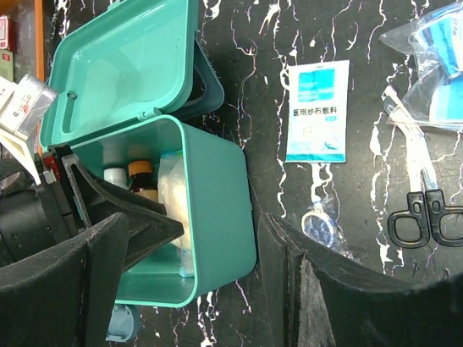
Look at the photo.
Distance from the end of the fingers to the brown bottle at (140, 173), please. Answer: 0.275 meters
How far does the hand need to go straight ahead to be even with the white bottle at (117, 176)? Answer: 0.201 meters
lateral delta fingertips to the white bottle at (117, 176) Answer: 0.110 meters left
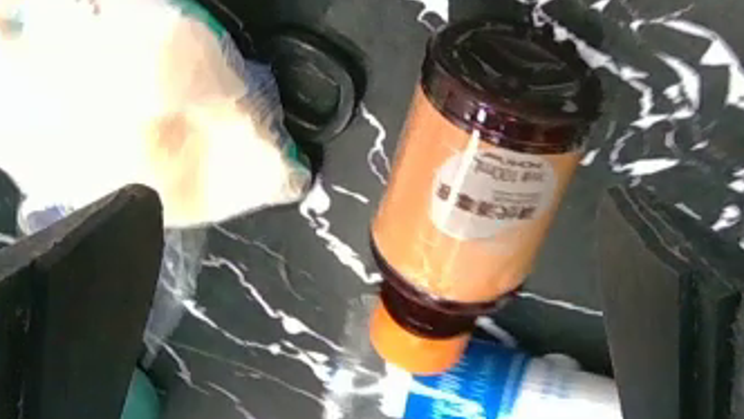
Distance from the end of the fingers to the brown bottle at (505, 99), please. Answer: 0.056 meters
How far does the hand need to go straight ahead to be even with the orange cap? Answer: 0.020 meters
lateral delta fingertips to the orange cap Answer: 0.009 meters right
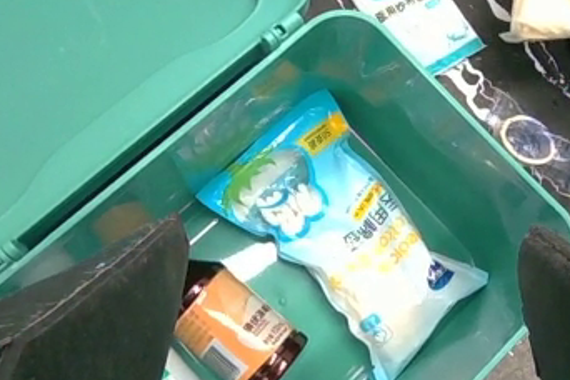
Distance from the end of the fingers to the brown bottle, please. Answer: 0.193 meters
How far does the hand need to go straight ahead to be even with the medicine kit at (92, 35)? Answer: 0.162 meters
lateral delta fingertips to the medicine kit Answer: 0.126 meters left
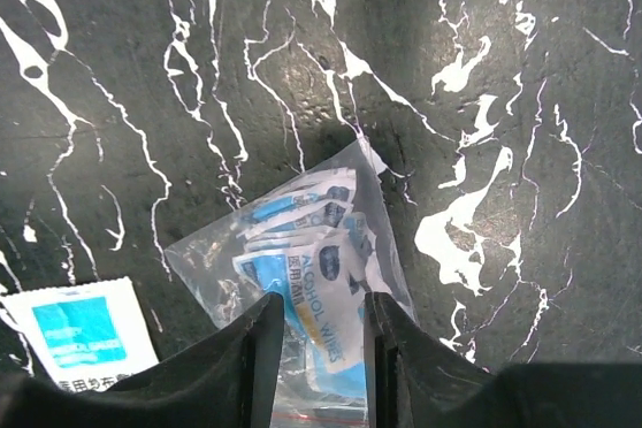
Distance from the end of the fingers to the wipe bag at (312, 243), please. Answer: 0.019 meters
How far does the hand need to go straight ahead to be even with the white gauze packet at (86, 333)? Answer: 0.017 meters
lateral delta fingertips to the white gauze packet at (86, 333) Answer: 0.107 meters left
